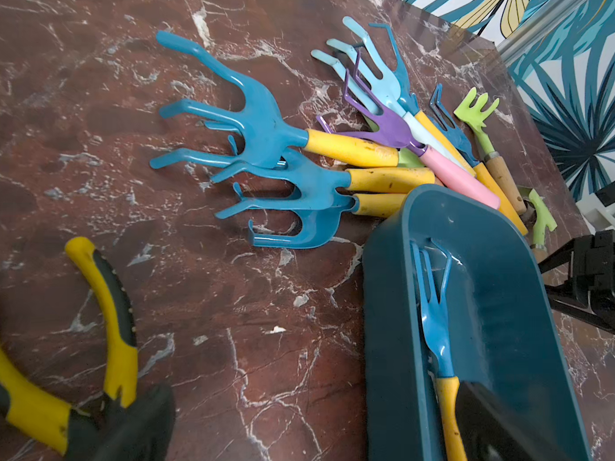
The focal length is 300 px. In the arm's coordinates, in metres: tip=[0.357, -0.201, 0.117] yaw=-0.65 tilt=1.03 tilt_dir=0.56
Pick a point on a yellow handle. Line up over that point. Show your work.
Yellow handle: pixel (358, 152)
Spot straight below the gripper: (226, 390)
Gap right in the image ≈ 0.090 m
Gap up in the image ≈ 0.180 m
Image right, in the arm's axes = (cos(yaw), sin(yaw)) = (cos(-0.65), sin(-0.65)) = (0.796, -0.605)
Image up, in the arm's axes = (-sin(yaw), cos(yaw)) = (0.605, 0.796)
Move = gap right × image right + gap up × image up = 0.090 × (0.796, -0.605) + 0.180 × (0.605, 0.796) = (0.181, 0.089) m
Goal = tip + move = (0.357, -0.201) + (0.181, 0.089) = (0.538, -0.112) m
Length of the move = √(0.181² + 0.089²) = 0.202 m
Already lined up (within 0.02 m)? 0.202 ≥ 0.02, so no
